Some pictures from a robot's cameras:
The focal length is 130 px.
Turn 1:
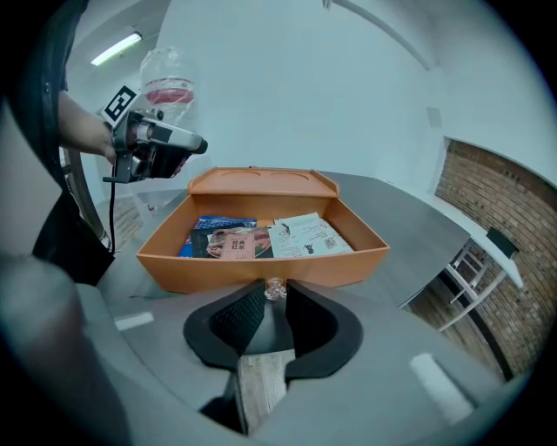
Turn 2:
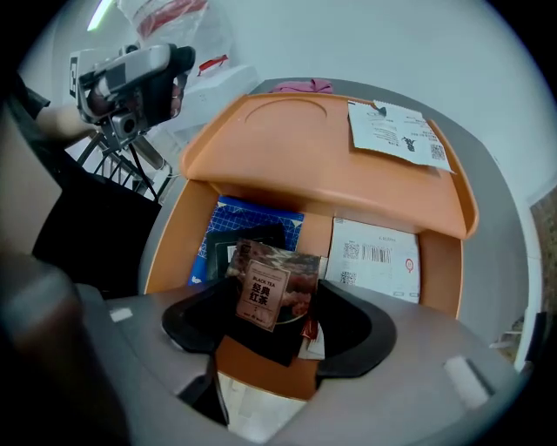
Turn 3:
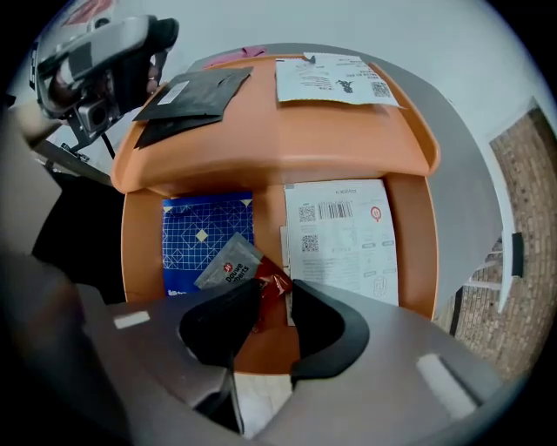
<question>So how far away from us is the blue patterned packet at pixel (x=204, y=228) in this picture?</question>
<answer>0.108 m</answer>
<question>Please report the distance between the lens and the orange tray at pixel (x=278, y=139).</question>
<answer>0.062 m</answer>
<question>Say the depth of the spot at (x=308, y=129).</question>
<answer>0.063 m</answer>
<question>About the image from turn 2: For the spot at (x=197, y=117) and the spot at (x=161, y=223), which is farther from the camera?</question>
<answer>the spot at (x=197, y=117)</answer>
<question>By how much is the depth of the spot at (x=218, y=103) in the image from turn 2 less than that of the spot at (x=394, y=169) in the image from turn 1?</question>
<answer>0.606 m</answer>
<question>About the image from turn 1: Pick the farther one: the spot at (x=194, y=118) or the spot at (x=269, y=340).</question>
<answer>the spot at (x=194, y=118)</answer>
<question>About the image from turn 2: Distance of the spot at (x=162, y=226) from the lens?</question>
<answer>0.158 m</answer>
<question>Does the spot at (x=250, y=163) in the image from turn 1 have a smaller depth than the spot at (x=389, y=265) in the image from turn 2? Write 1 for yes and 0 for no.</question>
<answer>0</answer>
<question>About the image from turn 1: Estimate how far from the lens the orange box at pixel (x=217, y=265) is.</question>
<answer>0.101 m</answer>
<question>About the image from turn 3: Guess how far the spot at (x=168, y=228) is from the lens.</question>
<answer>0.108 m</answer>
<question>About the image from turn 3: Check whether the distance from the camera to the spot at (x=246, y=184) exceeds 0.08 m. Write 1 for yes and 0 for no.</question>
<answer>1</answer>
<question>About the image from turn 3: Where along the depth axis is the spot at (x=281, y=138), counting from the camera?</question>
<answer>0.062 m</answer>
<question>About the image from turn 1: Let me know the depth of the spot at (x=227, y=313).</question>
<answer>0.060 m</answer>
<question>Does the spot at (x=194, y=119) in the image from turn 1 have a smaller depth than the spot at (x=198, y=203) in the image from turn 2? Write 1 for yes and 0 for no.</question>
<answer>0</answer>
